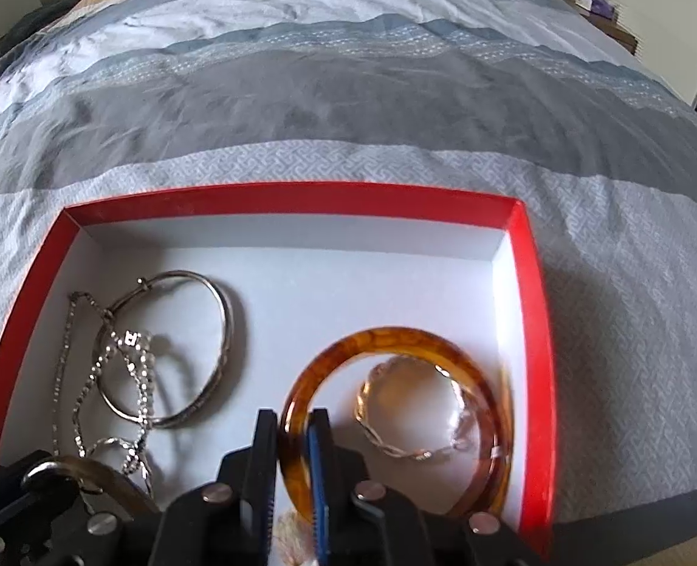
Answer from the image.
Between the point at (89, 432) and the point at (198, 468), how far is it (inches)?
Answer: about 2.1in
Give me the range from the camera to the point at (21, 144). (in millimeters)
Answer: about 257mm
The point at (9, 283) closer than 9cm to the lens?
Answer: no
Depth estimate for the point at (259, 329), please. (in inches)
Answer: about 5.6in
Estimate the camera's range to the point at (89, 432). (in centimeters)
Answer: about 11.8cm
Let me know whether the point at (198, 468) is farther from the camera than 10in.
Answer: no
